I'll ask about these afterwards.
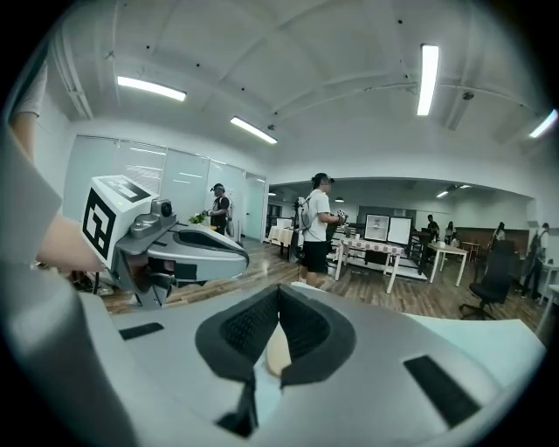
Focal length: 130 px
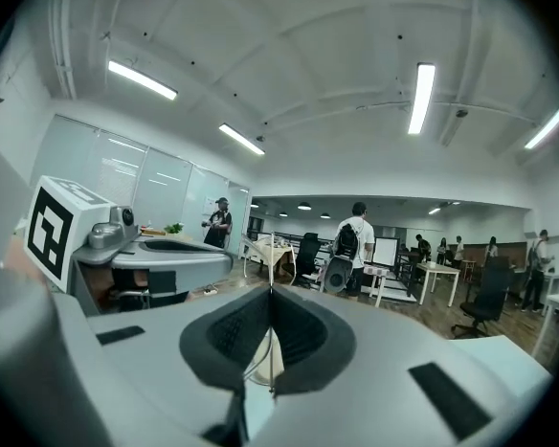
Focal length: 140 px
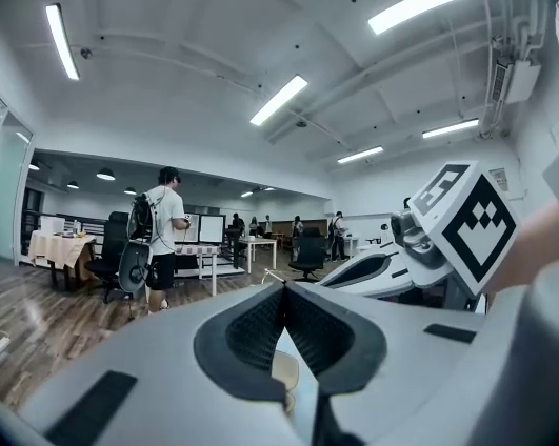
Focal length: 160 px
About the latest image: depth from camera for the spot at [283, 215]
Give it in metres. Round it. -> 5.7
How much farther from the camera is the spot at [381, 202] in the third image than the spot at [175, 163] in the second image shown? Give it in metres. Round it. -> 1.6
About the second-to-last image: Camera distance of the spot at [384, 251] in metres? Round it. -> 1.9
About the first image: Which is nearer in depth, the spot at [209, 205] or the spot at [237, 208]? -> spot at [209, 205]
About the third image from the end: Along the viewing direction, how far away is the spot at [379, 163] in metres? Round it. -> 2.4
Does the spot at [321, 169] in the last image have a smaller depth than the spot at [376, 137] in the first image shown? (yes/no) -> no
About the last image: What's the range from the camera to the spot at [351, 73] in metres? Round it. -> 1.8
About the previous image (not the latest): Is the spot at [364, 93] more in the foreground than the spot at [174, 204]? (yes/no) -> yes
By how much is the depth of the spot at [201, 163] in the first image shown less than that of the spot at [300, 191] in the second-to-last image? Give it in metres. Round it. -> 1.0
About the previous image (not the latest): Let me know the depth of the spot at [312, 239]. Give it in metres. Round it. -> 2.9
